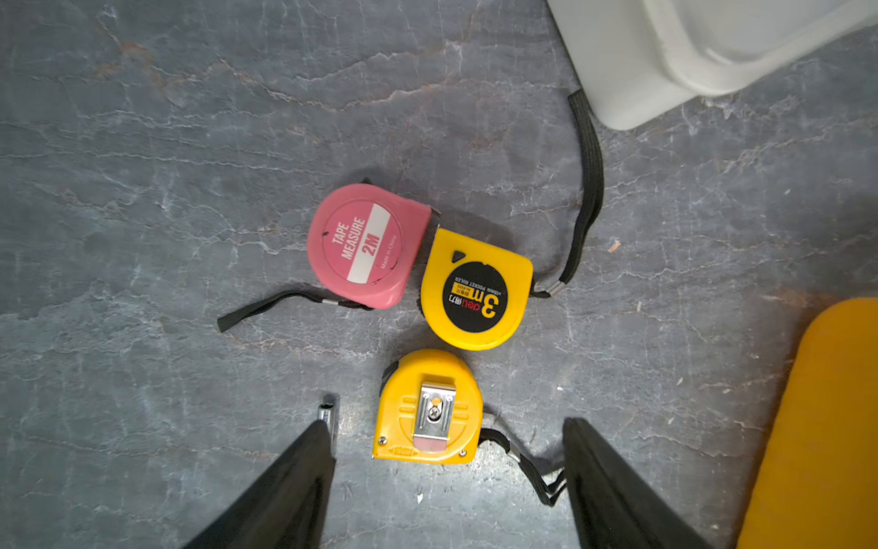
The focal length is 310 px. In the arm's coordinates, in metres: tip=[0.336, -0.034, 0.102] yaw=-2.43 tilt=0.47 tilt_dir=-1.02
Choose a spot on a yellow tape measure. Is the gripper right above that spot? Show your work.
Yellow tape measure: at (430, 409)
Where the gripper would land: (432, 364)
Gap right in the image ≈ -0.001 m
Gap up in the image ≈ -0.021 m
Image right, in the arm's axes = (cos(yaw), sin(yaw)) = (cos(-2.43), sin(-2.43)) = (-0.757, -0.653)
Image up, in the arm's axes = (-sin(yaw), cos(yaw)) = (0.653, -0.757)
Move = gap right · image right + gap up · image up = -0.001 · (-0.757, -0.653) + (-0.021) · (0.653, -0.757) = (-0.013, 0.017) m
Goal = tip + move = (0.336, -0.034) + (-0.013, 0.017) = (0.323, -0.017) m
Distance to move = √((-0.013)² + 0.017²) = 0.021 m
Lined up (within 0.02 m)? 0.021 ≥ 0.02, so no
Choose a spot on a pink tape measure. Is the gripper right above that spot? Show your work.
Pink tape measure: at (366, 247)
Where the gripper would land: (432, 364)
Gap right in the image ≈ -0.035 m
Gap up in the image ≈ 0.059 m
Image right, in the arm's axes = (cos(yaw), sin(yaw)) = (cos(-2.43), sin(-2.43)) = (-0.757, -0.653)
Image up, in the arm's axes = (-sin(yaw), cos(yaw)) = (0.653, -0.757)
Move = gap right · image right + gap up · image up = -0.035 · (-0.757, -0.653) + 0.059 · (0.653, -0.757) = (0.065, -0.022) m
Goal = tip + move = (0.336, -0.034) + (0.065, -0.022) = (0.401, -0.056) m
Distance to move = √(0.065² + (-0.022)²) = 0.069 m
Lined up (within 0.02 m)? 0.069 ≥ 0.02, so no
